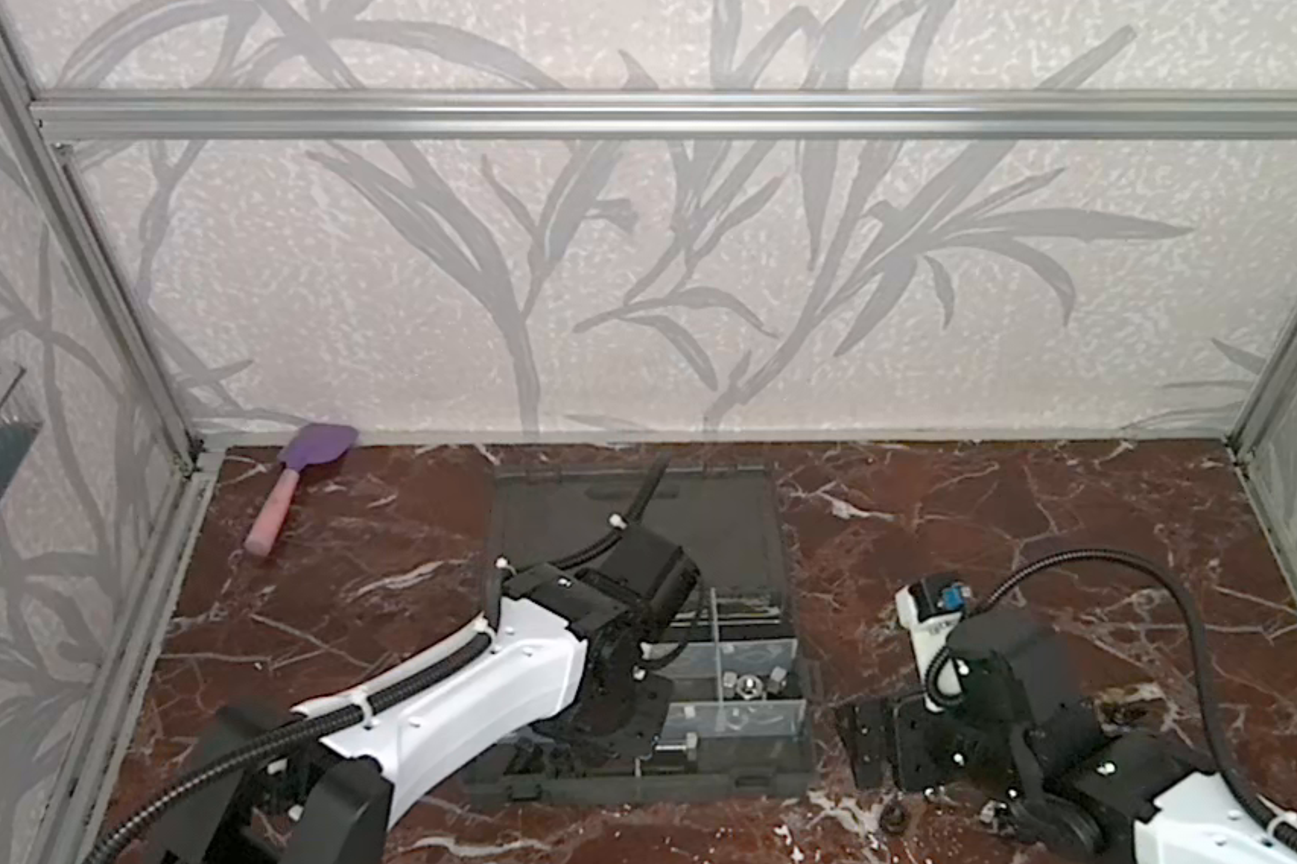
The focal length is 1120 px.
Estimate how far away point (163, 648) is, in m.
1.077
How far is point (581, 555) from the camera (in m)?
0.765
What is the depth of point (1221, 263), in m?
1.121
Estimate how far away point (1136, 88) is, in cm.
97.8
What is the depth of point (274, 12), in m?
0.915
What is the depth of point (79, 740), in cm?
105.8
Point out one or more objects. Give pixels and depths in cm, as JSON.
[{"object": "purple pink brush", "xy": [320, 440], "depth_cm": 125.5}]
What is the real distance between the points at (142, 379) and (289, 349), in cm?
14.9
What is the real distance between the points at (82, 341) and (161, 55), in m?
0.296
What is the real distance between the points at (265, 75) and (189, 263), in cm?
22.8
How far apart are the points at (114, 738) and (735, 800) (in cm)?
57.2
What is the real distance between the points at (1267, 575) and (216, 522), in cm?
108.6
